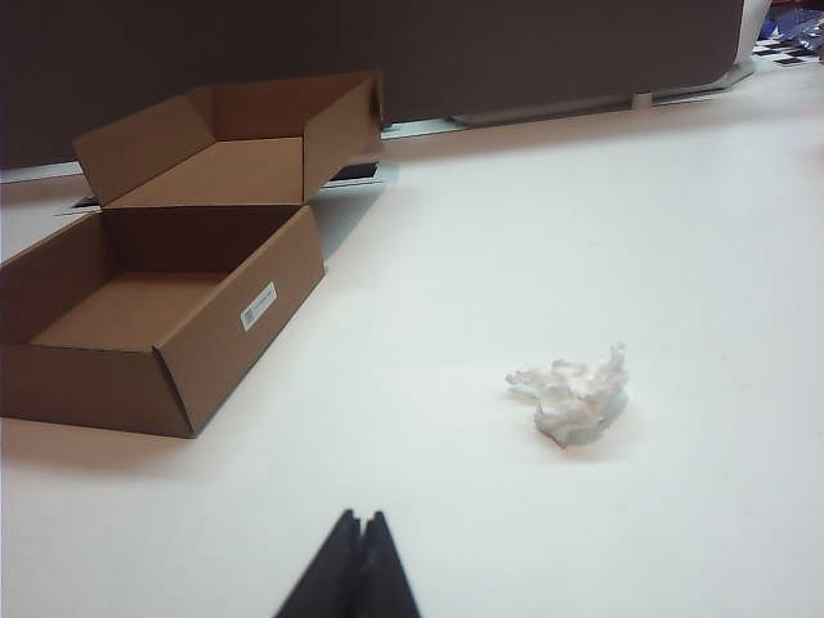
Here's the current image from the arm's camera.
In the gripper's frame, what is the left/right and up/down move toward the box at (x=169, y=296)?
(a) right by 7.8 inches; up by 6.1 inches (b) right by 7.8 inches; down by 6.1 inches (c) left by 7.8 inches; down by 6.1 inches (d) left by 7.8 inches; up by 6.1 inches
(c)
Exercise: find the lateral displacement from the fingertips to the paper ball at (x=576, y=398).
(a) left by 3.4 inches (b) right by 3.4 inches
(b)
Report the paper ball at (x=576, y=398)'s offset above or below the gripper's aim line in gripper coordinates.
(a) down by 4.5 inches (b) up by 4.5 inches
(a)
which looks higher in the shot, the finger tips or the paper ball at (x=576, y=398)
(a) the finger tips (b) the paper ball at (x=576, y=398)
(b)
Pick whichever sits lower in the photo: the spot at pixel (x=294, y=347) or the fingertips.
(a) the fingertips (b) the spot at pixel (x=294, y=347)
(a)
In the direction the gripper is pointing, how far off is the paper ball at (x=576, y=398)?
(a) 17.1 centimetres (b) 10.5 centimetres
(a)
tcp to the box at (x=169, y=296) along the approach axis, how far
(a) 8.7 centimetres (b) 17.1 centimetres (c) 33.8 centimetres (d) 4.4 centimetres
(c)
